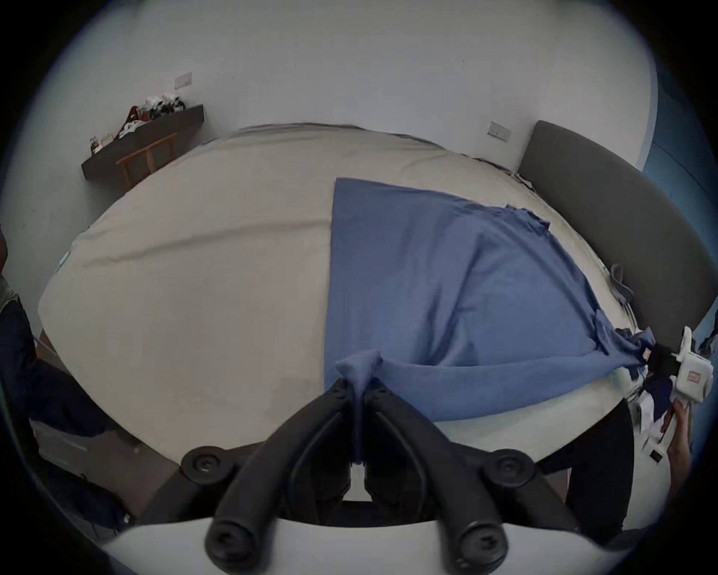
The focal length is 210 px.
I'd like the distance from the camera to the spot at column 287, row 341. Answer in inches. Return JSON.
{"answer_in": 7.5}

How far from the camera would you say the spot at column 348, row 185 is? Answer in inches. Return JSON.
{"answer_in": 16.6}

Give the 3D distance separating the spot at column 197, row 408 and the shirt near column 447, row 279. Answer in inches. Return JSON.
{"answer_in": 12.6}

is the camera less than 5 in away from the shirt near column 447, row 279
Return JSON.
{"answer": false}

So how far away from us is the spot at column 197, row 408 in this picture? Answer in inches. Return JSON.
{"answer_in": 5.2}

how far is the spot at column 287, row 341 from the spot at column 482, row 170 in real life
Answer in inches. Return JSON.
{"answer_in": 45.8}

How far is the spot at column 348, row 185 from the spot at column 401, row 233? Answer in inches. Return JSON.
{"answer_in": 7.2}

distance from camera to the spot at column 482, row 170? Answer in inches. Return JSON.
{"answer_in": 33.8}

